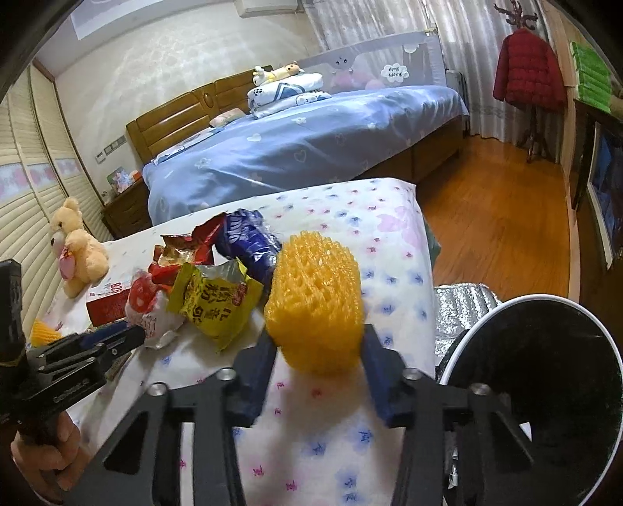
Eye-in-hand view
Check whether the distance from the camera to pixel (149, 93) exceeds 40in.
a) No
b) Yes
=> b
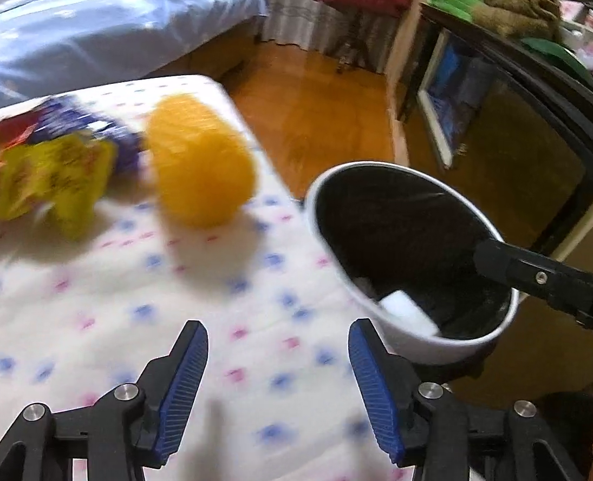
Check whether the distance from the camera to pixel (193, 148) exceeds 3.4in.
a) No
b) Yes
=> b
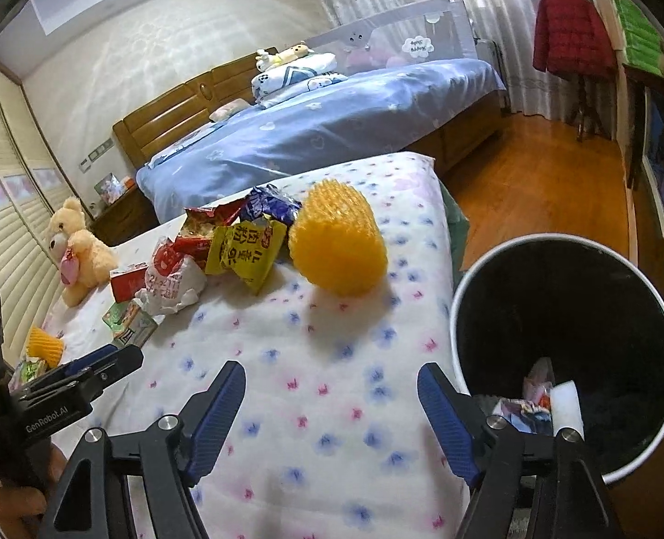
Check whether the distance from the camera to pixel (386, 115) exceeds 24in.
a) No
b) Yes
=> b
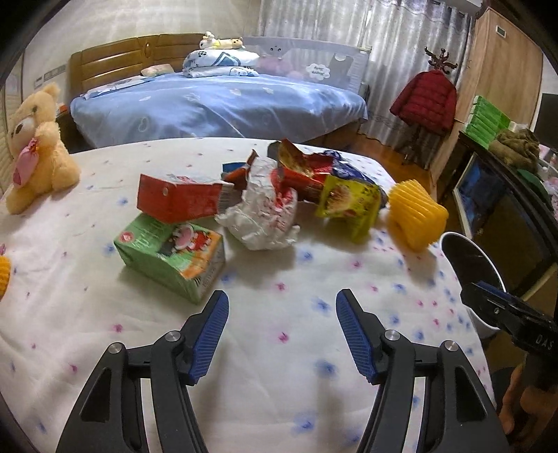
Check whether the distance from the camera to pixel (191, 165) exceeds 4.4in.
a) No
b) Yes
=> b
